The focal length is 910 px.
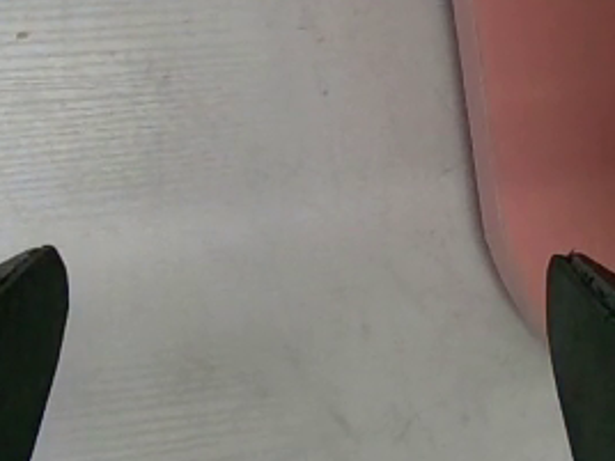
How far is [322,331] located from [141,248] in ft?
0.252

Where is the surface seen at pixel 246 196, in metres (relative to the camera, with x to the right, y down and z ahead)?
(-0.023, -0.013, 0.345)

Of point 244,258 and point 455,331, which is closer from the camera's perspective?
point 244,258

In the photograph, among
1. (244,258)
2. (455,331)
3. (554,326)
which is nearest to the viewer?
(554,326)

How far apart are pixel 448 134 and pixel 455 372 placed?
9.7 cm

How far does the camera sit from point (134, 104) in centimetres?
33.2

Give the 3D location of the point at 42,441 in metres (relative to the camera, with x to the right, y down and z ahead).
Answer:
(-0.093, 0.074, 0.328)

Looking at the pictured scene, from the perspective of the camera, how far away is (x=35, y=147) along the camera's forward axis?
32.3 cm

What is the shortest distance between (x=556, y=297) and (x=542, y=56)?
0.732 ft

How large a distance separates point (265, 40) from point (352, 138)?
5.1 cm

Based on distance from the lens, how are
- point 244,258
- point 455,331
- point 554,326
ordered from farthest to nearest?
1. point 455,331
2. point 244,258
3. point 554,326

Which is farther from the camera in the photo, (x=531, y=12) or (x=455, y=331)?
(x=455, y=331)

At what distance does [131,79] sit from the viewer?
1.087 feet

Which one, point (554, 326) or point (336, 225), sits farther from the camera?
point (336, 225)

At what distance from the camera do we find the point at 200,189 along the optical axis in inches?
13.38

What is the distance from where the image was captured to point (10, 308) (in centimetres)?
12.6

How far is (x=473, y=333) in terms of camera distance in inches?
14.67

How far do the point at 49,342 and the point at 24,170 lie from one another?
0.628ft

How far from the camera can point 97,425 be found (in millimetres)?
333

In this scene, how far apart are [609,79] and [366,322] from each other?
0.453 ft

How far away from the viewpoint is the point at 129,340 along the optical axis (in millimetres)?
335

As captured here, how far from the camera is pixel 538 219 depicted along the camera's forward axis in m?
0.349

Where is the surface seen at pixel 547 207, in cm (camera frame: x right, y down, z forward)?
(9.4, -0.9, 34.9)
